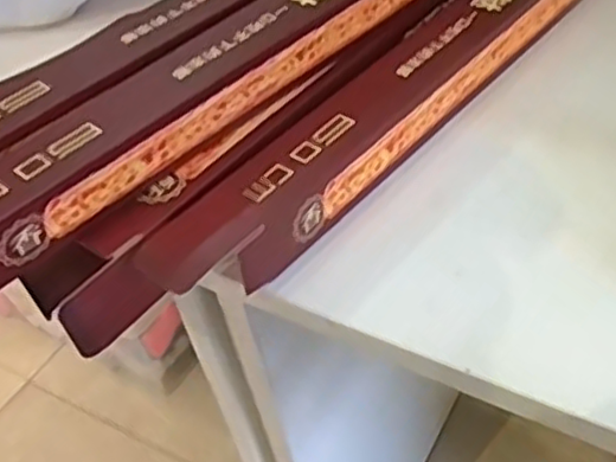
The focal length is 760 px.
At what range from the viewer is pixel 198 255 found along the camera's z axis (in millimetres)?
513

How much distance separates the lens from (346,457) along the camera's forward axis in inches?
36.24

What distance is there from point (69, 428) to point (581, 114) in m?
1.113

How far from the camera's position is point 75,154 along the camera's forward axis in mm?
518

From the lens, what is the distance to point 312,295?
564mm

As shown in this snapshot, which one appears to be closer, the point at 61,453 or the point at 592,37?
the point at 592,37

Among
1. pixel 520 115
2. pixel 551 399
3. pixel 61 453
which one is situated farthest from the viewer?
pixel 61 453

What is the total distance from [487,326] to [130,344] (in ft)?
3.143

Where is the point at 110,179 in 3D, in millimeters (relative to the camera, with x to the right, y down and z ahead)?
(-132, -35, 527)

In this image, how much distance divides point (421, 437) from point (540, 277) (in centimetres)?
65.8

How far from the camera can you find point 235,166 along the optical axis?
1.902 ft

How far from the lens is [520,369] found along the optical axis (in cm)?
48.7

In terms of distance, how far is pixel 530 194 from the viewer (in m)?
0.598

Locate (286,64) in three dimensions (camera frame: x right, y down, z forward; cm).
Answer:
(-1.7, -13.3, 60.5)

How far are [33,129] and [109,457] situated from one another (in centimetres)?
96.9

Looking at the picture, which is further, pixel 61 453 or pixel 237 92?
pixel 61 453

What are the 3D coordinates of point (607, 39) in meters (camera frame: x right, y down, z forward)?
(0.296, -0.190, 0.723)

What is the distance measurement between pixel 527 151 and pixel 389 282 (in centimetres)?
18.3

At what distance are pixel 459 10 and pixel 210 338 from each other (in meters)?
0.374

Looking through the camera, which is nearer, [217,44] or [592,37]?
[217,44]

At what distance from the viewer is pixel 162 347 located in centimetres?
144.0

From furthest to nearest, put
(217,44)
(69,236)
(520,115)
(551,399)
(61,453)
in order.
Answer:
(61,453) > (520,115) > (217,44) > (69,236) > (551,399)

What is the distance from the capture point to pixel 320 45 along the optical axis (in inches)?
24.62
